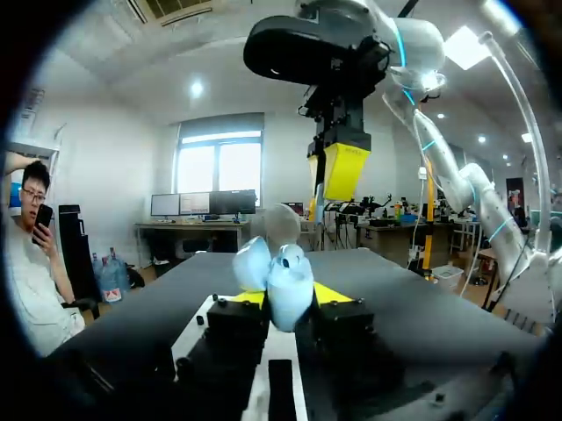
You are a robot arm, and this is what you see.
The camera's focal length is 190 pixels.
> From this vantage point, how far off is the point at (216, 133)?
About 2719 mm.
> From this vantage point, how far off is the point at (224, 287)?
About 372 mm.
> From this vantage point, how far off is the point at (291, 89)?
About 2221 mm.
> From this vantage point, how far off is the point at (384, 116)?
About 2709 mm.
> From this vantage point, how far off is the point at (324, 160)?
About 136 mm.
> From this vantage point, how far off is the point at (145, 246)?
About 2170 mm.
